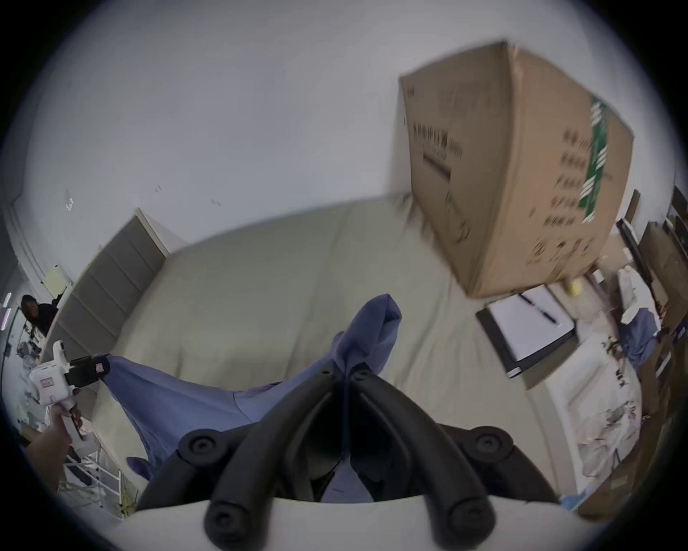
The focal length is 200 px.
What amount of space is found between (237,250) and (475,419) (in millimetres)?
935

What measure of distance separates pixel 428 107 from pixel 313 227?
1.878ft

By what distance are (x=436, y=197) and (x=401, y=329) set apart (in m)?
0.401

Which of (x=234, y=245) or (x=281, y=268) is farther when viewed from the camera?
(x=234, y=245)

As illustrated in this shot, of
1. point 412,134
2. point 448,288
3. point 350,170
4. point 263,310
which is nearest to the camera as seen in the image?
point 448,288

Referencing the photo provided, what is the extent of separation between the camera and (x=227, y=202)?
861mm

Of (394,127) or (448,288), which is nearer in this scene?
(448,288)

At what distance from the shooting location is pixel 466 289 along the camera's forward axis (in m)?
0.429

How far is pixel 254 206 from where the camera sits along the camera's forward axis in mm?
888

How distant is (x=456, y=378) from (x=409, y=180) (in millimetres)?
796

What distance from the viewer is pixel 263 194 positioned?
0.847m

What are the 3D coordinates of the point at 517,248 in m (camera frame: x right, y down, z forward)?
(0.339, -0.053, 0.301)

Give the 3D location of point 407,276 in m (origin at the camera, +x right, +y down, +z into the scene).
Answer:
(0.164, 0.001, 0.502)

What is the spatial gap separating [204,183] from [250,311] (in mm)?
729

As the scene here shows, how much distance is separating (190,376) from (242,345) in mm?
186

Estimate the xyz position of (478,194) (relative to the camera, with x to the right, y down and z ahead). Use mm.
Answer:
(252, -151, 307)

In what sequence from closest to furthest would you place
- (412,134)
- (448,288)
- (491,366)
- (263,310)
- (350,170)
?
(491,366) < (448,288) < (263,310) < (412,134) < (350,170)

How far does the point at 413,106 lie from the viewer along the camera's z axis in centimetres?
49.9

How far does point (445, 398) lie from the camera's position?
0.290 m

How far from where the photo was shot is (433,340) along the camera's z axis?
373 mm

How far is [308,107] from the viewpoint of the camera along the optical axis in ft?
1.947

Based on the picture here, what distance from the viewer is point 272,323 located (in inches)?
18.90

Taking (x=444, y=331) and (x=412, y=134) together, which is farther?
(x=412, y=134)
